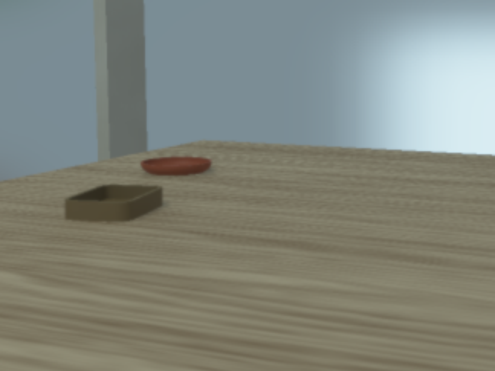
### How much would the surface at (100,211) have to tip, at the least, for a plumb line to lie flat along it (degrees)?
0 degrees

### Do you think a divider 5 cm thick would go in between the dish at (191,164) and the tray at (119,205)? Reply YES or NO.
YES

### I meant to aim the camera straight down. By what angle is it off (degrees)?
81 degrees

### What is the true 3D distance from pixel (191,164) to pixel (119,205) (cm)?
23 cm

